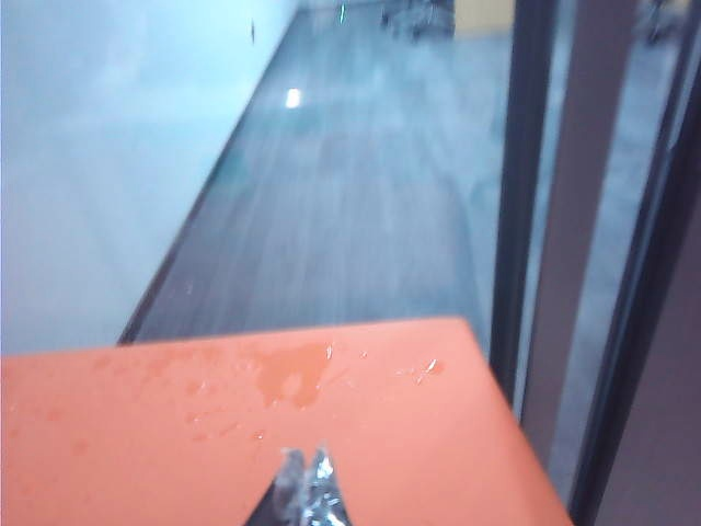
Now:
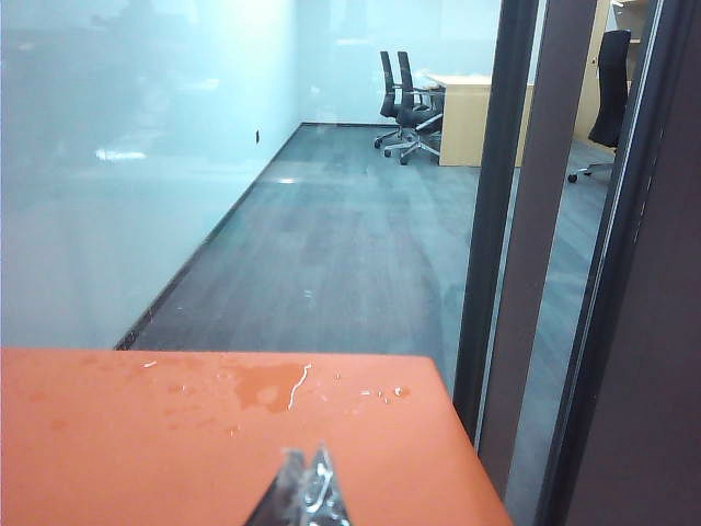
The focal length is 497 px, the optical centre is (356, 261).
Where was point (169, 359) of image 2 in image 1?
[184, 352]
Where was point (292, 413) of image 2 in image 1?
[320, 407]
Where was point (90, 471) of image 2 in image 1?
[118, 501]
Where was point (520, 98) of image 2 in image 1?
[552, 0]
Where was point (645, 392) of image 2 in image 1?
out of view
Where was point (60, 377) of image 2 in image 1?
[75, 386]
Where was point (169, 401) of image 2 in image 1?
[189, 405]
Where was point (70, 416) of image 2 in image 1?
[91, 434]
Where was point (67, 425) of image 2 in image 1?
[89, 446]
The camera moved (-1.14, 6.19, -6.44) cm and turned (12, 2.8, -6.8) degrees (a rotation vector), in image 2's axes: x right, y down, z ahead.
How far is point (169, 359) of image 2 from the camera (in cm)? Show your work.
In image 1: (184, 352)
Lens distortion: small
Without the rotation = (184, 352) rotated by (-12, -2.8, 6.8) degrees = (128, 443)
Parallax in y = 443 - 359 = 84 px
Pixels from centre = 443 - 261 = 182 px
Depth = (focal length · move down - pixels from centre · move ahead) / parallax = (497 · 6.19 - 182 · (-6.44)) / 84 = (3076.43 - (-1172.08)) / 84 = 4248.51 / 84 = 50.6 cm
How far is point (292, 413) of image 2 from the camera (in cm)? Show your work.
In image 1: (320, 407)
Lens distortion: small
Without the rotation = (320, 407) rotated by (-12, -2.8, 6.8) degrees = (266, 523)
Parallax in y = 523 - 413 = 110 px
Pixels from centre = 523 - 261 = 262 px
Depth = (focal length · move down - pixels from centre · move ahead) / parallax = (497 · 6.19 - 262 · (-6.44)) / 110 = (3076.43 - (-1687.28)) / 110 = 4763.71 / 110 = 43.3 cm
